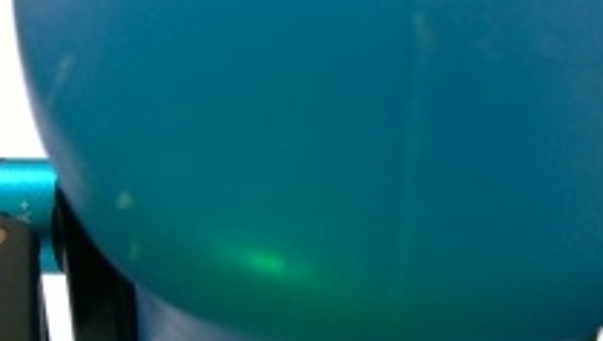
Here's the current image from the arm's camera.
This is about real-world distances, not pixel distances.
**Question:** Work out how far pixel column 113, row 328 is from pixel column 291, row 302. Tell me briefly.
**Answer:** Approximately 0.041 metres.

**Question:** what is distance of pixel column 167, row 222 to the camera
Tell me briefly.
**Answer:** 0.052 metres or so.

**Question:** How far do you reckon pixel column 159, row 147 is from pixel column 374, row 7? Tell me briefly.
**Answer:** Somewhere around 0.020 metres.

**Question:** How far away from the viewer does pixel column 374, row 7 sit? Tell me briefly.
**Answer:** 0.043 metres from the camera.

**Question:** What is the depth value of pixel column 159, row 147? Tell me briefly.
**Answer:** 0.050 metres, roughly.

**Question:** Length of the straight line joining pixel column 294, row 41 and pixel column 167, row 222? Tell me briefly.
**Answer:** Best guess: 0.019 metres.

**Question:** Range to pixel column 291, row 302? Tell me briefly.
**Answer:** Around 0.053 metres.

